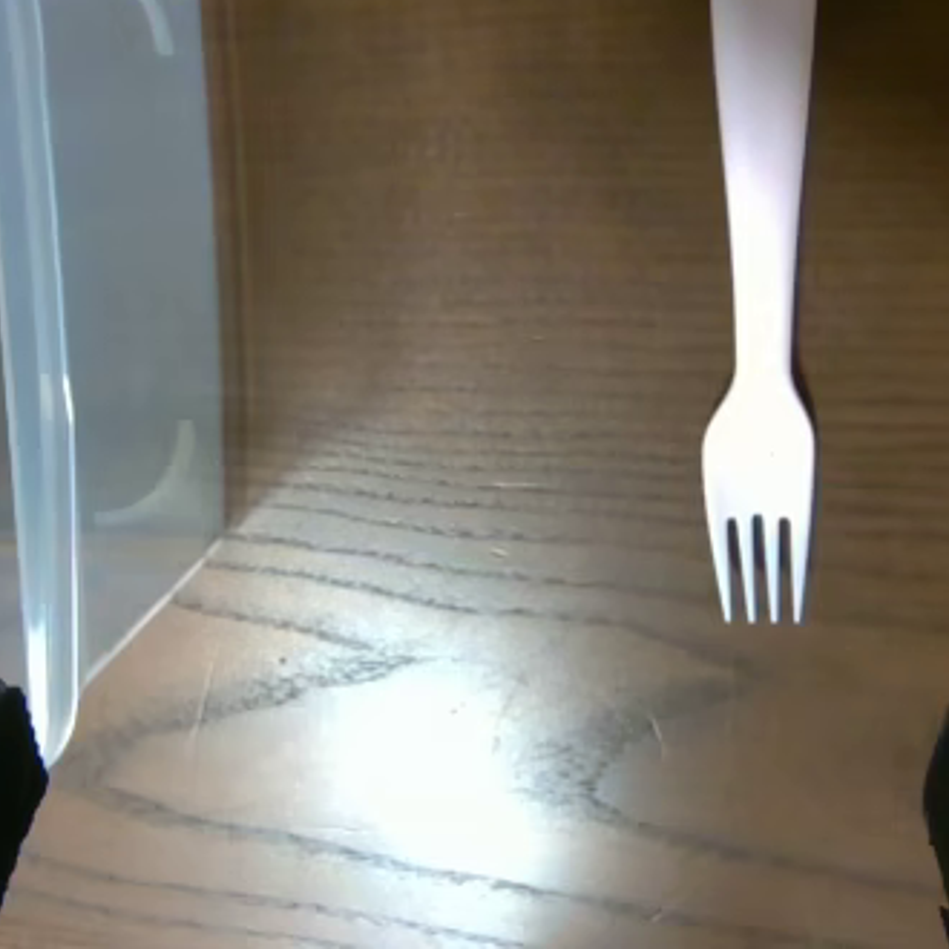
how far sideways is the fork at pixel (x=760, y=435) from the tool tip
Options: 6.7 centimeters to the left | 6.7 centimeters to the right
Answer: 6.7 centimeters to the right
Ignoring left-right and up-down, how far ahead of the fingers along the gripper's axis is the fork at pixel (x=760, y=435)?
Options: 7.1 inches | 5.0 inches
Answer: 5.0 inches
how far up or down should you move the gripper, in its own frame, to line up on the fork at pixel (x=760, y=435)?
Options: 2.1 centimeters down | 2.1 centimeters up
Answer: 2.1 centimeters down
